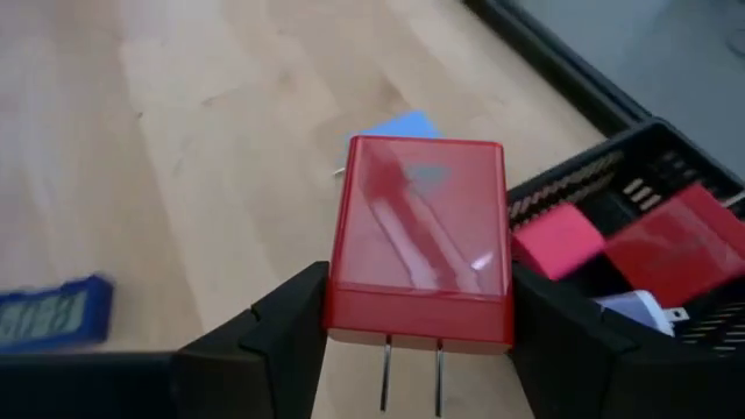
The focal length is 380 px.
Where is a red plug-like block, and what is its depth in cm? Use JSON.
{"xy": [420, 284], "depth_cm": 9.0}
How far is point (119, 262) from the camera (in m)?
0.22
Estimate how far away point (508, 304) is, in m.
0.09
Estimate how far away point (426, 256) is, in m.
0.09
